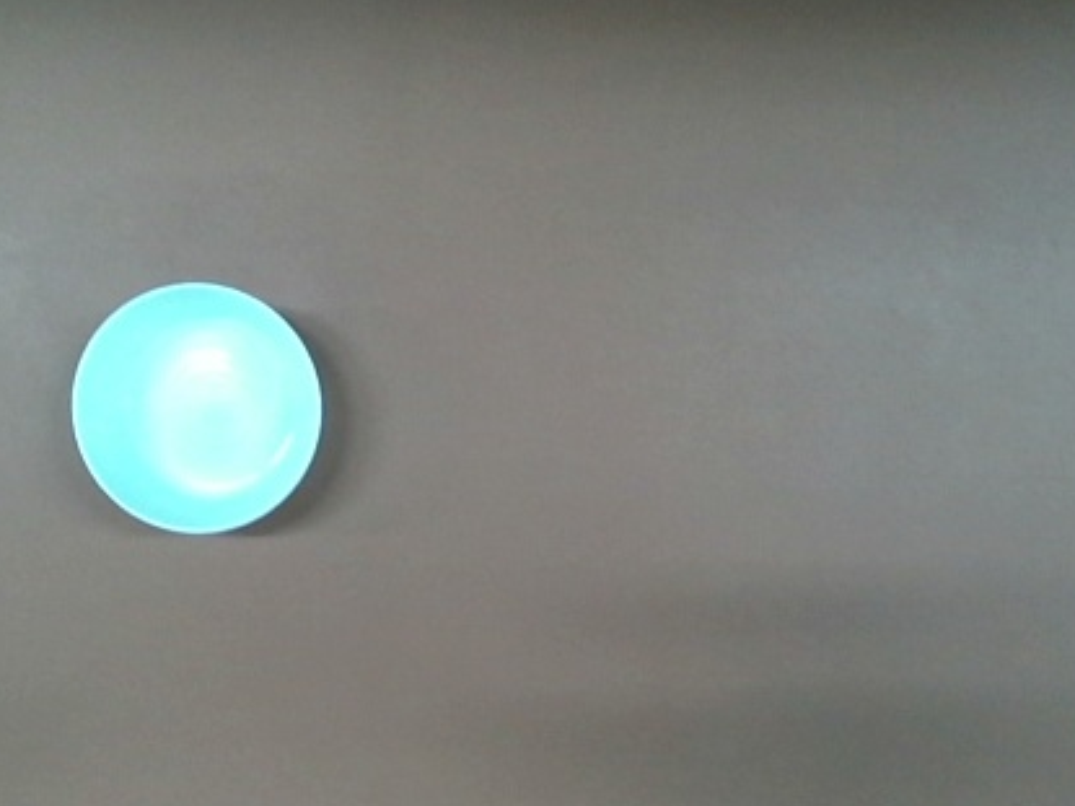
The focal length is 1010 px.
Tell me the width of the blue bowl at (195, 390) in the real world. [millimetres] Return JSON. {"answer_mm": 122}
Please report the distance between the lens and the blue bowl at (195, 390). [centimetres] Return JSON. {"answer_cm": 51.4}
